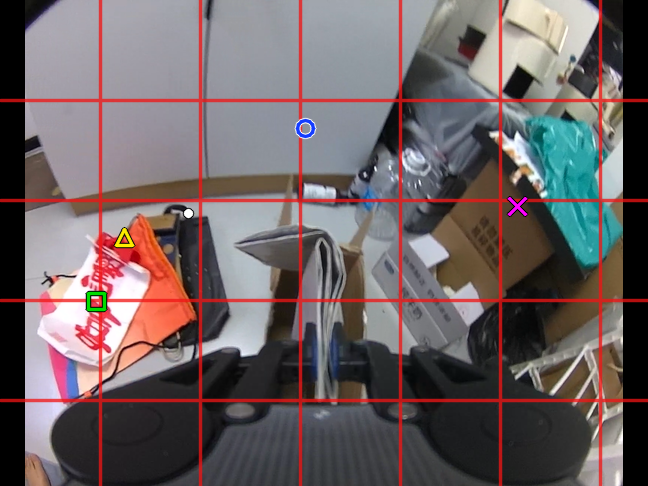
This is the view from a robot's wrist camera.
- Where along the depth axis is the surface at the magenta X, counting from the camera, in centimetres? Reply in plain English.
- The camera depth at the surface at the magenta X is 50.2 cm.
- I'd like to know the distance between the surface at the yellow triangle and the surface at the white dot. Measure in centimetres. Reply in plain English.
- The segment joining the surface at the yellow triangle and the surface at the white dot has a length of 19.6 cm.
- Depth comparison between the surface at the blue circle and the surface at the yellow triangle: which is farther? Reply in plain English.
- From the camera's viewpoint, the farther of the surface at the blue circle and the surface at the yellow triangle is the surface at the blue circle.
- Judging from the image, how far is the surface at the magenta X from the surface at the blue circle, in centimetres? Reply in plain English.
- As the crow flies, the surface at the magenta X to the surface at the blue circle is 58.2 cm.
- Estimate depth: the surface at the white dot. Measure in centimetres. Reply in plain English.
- From where the picture was taken, the surface at the white dot is about 69.8 cm away.
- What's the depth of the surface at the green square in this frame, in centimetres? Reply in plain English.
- From where the picture was taken, the surface at the green square is about 51.8 cm away.
